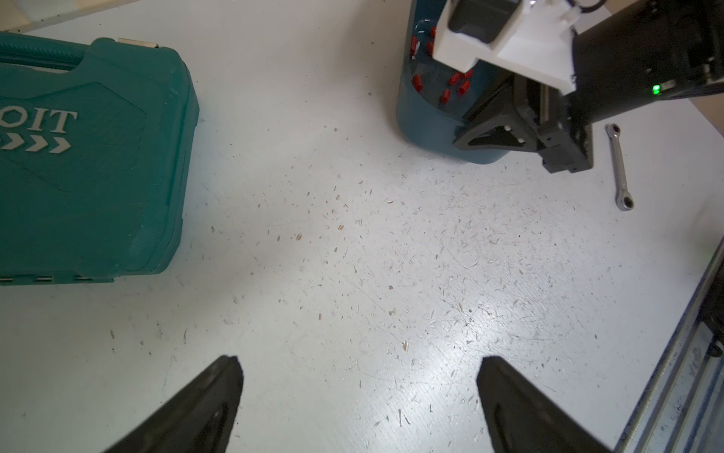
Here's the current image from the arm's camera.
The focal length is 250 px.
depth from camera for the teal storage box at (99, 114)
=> 19.9 cm
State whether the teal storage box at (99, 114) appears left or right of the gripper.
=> left
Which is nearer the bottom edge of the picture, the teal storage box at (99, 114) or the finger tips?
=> the finger tips
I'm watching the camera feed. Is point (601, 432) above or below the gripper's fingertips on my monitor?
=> below
